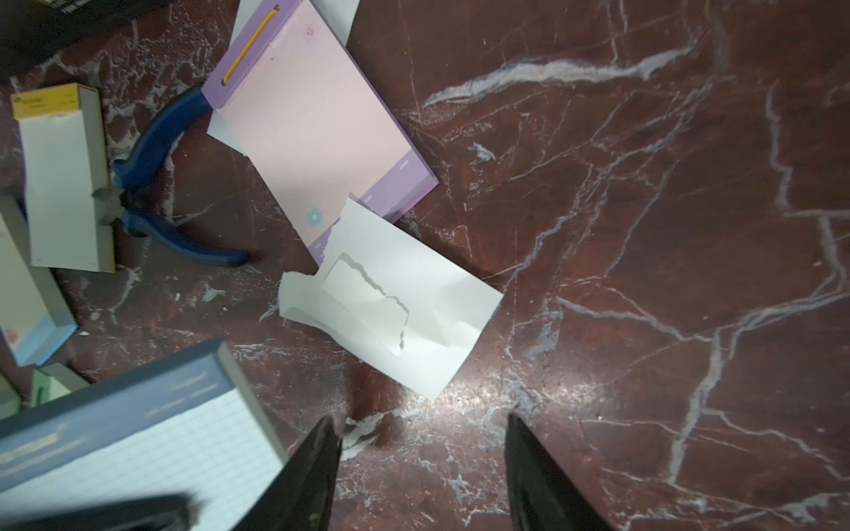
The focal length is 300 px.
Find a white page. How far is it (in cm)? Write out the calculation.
Pixel: (450, 303)
Edges: (323, 261), (469, 352)
Apparent size = sqrt((469 - 323)**2 + (352 - 261)**2) = 172 px
Actual size ~ 10.7 cm
Depth = focal length * actual size / apparent size = 300 * 10.7 / 172 = 18.7 cm
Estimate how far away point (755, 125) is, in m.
0.138
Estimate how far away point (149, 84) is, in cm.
24.1
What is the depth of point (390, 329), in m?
0.190
